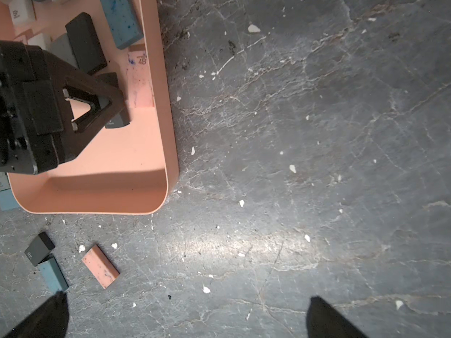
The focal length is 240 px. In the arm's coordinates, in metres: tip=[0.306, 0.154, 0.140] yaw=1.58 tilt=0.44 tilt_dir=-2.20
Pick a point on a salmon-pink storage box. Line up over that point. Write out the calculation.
Salmon-pink storage box: pixel (118, 193)
Where the gripper would land: (244, 199)
Error right in the picture ~ -0.130 m
Error up in the picture ~ -0.008 m (measured in the arm's xy plane; from this camera angle, the point appears above the landing spot)
Picture right, in the arm's axes = (cos(yaw), sin(yaw)) = (cos(1.58), sin(1.58)) = (-0.009, 1.000)
Picture up, in the arm's axes = (-sin(yaw), cos(yaw)) = (-1.000, -0.009)
Move = error right * picture right + error up * picture up = -0.130 * (-0.009, 1.000) + (-0.008) * (-1.000, -0.009) = (0.009, -0.130) m
Goal = tip + move = (0.306, 0.154) + (0.009, -0.130) = (0.315, 0.024) m
Length of the move = sqrt(0.009**2 + (-0.130)**2) = 0.130 m
Lined up before moving (within 0.02 m)? 0.130 >= 0.02, so no
